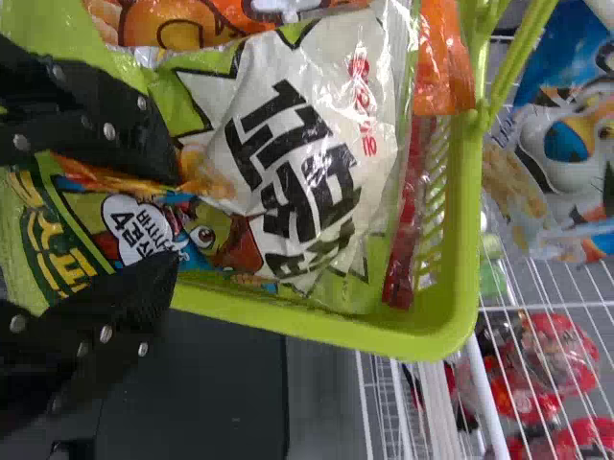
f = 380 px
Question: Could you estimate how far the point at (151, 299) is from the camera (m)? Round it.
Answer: Approx. 0.15 meters

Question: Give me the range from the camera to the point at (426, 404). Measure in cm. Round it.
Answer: Approx. 62 centimeters

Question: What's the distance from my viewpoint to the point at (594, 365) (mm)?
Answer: Approx. 451 millimeters

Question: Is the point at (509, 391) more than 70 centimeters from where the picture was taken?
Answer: No

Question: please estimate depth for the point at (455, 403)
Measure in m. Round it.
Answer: Approx. 0.63 meters

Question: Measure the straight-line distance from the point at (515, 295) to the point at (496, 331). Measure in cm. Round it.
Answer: Approx. 22 centimeters

